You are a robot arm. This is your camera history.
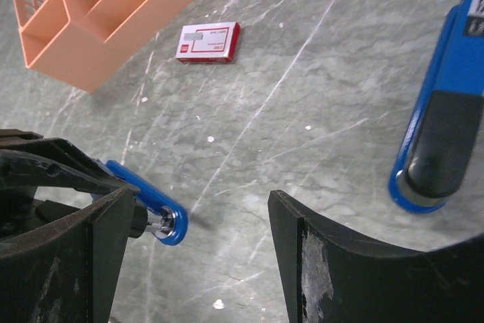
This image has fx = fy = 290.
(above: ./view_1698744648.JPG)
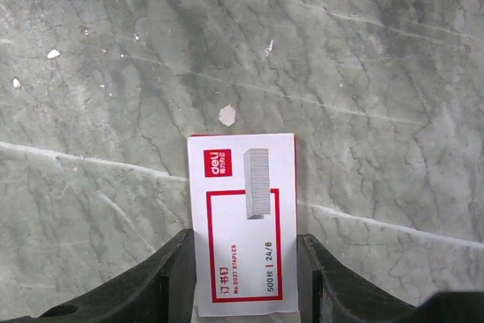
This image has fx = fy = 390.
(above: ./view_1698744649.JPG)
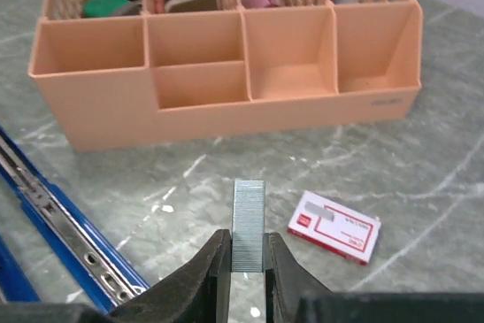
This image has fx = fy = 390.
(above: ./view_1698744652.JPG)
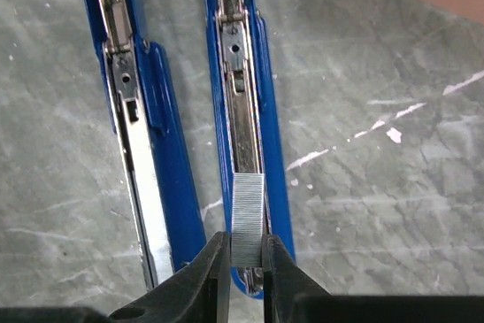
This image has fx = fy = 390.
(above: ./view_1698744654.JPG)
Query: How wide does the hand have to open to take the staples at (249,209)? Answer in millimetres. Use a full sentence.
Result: Edge to edge, the staples at (249,209) spans 12 millimetres.
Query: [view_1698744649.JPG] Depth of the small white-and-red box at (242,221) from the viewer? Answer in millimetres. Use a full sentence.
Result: The small white-and-red box at (242,221) lies at roughly 143 millimetres from the camera.
